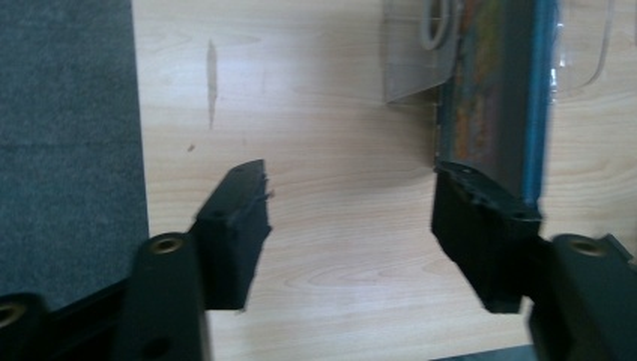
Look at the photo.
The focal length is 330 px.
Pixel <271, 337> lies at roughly 38.8 centimetres from the camera.
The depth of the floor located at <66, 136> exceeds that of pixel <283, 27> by 53.7 centimetres.
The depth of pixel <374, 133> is 38.8 centimetres.
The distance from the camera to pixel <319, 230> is 38.7 centimetres.
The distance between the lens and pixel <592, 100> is 44.4 centimetres.
